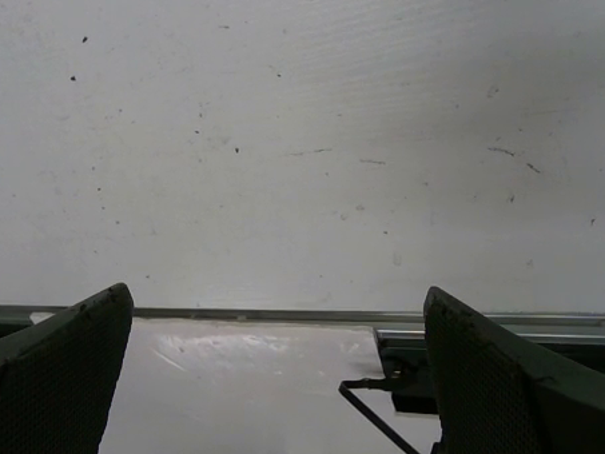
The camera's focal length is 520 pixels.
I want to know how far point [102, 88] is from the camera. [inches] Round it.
From the lens, point [102, 88] is about 15 inches away.
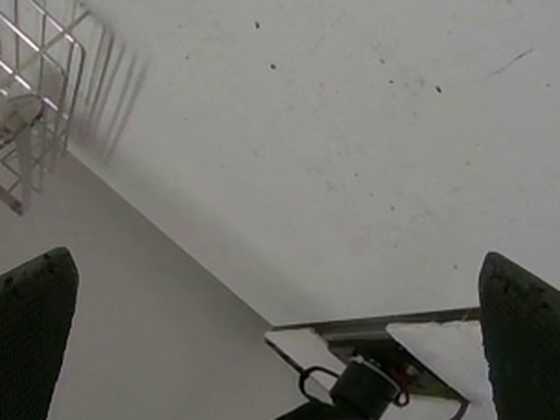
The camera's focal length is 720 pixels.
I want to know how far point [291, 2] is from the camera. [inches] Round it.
From the lens, point [291, 2] is about 15 inches away.
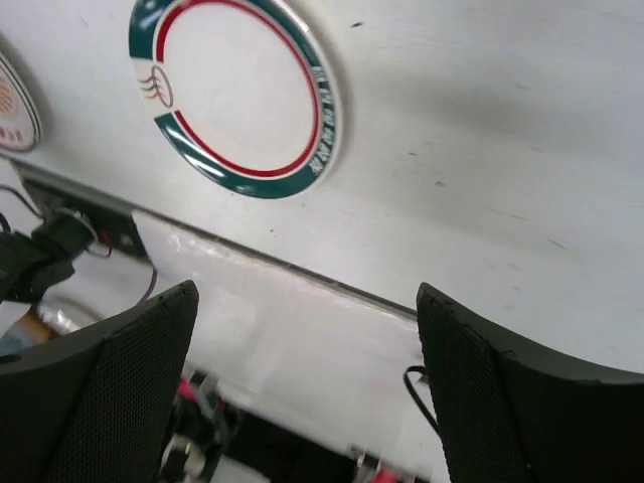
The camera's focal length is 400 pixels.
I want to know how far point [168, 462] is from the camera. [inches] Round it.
From the lens, point [168, 462] is about 39 inches away.
